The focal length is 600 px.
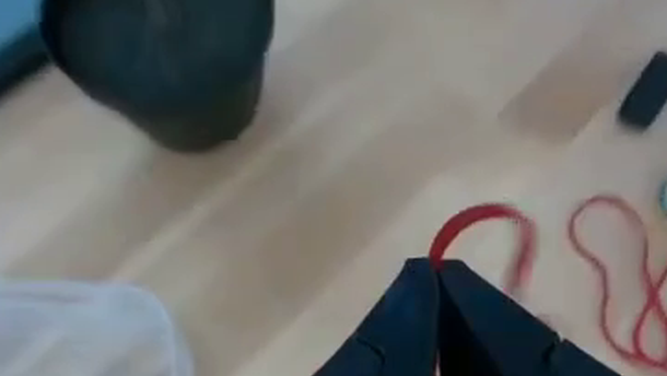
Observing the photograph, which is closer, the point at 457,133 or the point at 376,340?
the point at 376,340

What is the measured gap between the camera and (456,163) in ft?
1.25

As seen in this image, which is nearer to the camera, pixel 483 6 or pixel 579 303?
pixel 579 303

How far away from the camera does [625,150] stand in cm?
38.4

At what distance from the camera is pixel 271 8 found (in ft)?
1.02

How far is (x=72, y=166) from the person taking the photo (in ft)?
1.25

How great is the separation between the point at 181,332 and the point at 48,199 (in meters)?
0.12

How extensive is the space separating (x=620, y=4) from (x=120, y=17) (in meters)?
0.35

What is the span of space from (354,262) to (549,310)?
118 millimetres

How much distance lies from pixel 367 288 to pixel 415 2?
214mm

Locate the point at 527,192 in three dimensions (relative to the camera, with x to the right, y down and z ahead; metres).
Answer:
(0.124, 0.003, 0.373)

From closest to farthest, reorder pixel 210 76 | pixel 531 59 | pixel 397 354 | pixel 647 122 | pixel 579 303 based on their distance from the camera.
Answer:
1. pixel 397 354
2. pixel 210 76
3. pixel 579 303
4. pixel 647 122
5. pixel 531 59

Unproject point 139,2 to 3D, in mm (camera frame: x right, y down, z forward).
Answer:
(-105, -101, 328)

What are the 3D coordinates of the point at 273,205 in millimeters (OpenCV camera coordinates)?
(-37, 11, 372)

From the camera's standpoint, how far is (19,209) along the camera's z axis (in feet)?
1.22

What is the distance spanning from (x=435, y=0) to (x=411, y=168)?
0.14m

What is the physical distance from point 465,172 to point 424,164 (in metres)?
0.03

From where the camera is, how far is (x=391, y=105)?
0.40 m

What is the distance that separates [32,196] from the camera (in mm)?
375

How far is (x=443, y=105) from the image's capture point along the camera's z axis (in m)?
0.40

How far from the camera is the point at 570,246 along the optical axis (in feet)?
1.18

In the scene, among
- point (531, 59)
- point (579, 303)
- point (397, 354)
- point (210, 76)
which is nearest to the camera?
point (397, 354)
